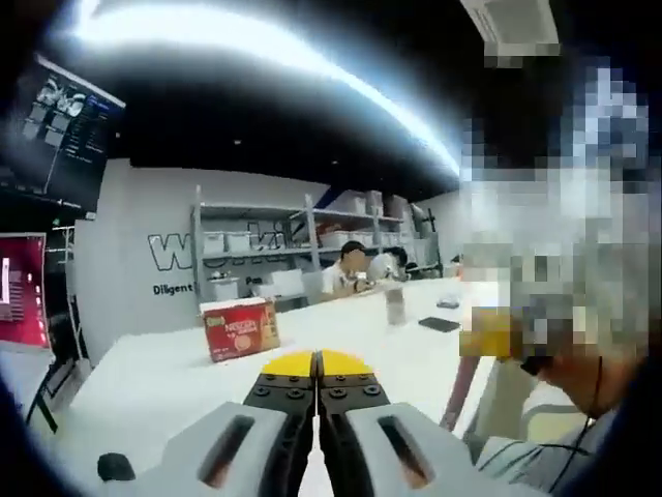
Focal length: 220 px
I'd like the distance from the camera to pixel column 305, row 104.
1.95 meters
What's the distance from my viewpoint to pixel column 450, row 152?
3.06 meters
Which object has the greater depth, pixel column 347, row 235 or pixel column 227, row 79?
pixel column 347, row 235
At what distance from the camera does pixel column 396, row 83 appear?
1.65 meters
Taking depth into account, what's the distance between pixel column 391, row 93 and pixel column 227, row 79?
1.67 meters
